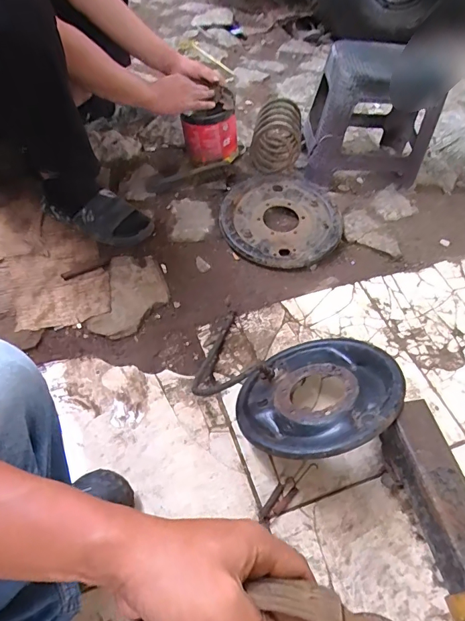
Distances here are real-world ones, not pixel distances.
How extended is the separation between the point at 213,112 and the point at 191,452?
79.4 centimetres

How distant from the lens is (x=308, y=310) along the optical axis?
0.939m

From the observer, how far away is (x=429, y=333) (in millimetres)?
917

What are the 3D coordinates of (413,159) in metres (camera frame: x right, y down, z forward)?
(0.487, -0.406, 1.153)

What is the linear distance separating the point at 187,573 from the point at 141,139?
1.242 m

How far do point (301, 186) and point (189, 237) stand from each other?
0.327 m

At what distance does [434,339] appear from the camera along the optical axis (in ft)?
2.971

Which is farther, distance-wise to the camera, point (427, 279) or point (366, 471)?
point (427, 279)

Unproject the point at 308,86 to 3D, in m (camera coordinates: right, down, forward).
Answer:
(0.274, -0.807, 1.544)

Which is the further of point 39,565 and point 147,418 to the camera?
point 147,418

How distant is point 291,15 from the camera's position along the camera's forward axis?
67.31 inches

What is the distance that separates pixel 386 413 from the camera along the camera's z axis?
607 millimetres

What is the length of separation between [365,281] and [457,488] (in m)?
0.529

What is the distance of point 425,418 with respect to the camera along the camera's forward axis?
61.9 centimetres

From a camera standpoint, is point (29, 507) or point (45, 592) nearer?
point (29, 507)

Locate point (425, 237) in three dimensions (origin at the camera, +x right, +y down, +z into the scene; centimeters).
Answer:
(48.1, -18.2, 107.1)

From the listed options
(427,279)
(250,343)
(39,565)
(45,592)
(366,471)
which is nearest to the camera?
(39,565)

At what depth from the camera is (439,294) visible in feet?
3.219

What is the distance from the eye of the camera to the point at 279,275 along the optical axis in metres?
0.988

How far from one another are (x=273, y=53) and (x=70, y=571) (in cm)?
199.3

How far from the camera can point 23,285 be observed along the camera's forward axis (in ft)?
2.949

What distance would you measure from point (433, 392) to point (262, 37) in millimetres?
1587

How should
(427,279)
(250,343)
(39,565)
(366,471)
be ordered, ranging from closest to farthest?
(39,565) → (366,471) → (250,343) → (427,279)
